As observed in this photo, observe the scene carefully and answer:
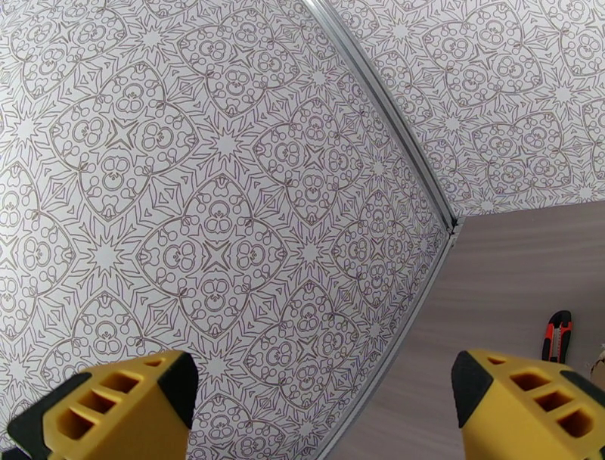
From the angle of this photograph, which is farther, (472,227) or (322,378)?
(472,227)

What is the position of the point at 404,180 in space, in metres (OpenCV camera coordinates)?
(0.184, -0.083, 0.653)

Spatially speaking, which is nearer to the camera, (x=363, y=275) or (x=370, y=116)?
(x=363, y=275)

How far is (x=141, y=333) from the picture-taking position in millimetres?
333

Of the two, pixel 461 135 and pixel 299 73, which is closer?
pixel 299 73

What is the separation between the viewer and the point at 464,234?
0.627m

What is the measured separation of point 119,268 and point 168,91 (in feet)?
0.790

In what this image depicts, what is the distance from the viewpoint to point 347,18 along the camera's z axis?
1.750 ft

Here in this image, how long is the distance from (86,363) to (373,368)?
49.7 cm

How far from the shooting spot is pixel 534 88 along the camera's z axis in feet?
1.343

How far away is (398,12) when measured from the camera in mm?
469

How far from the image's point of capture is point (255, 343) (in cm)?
42.9

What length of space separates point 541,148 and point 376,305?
43.7cm

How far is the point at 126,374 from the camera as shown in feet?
0.226

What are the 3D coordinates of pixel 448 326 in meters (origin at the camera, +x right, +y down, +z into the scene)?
(0.217, 0.176, 0.472)

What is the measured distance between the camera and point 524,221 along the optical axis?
0.530 meters

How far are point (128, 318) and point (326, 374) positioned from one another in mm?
332
